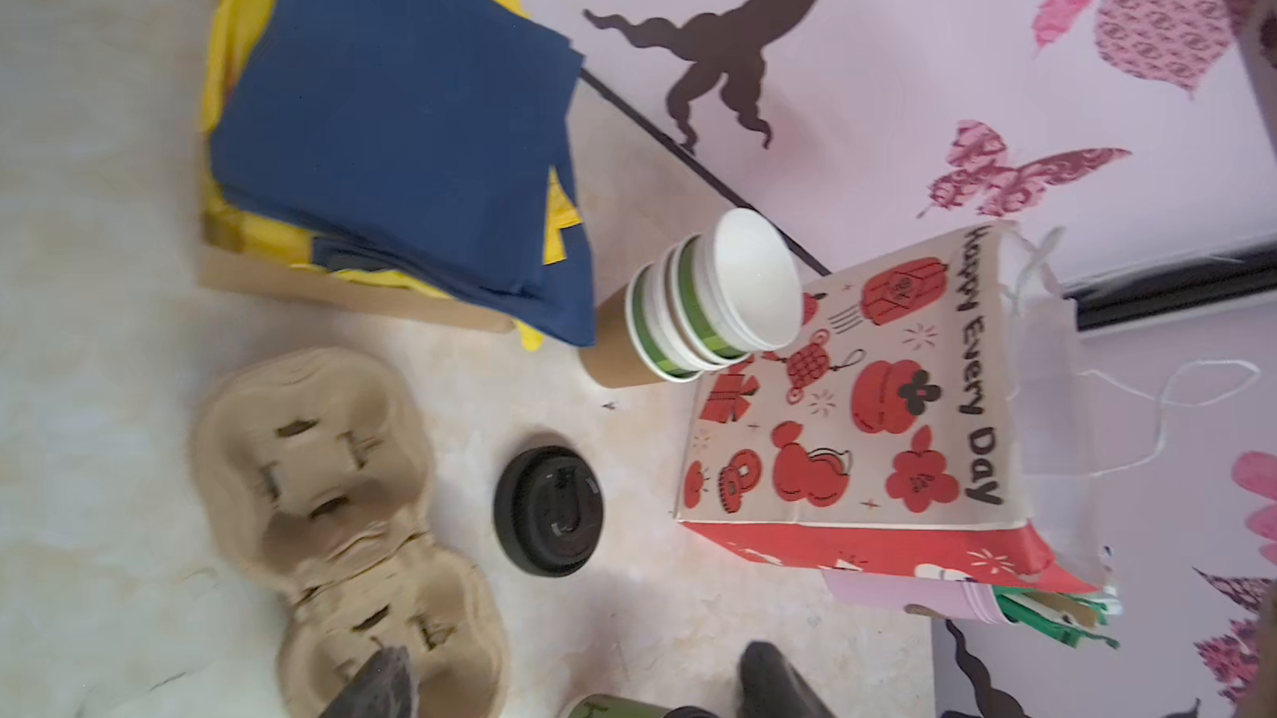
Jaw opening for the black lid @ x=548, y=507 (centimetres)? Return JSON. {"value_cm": 8.4}
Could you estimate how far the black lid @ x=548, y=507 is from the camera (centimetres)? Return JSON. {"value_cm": 38.3}
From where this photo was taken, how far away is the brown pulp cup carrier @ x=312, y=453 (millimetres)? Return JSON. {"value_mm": 300}
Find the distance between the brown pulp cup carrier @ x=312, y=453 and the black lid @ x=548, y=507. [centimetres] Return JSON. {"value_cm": 16.0}
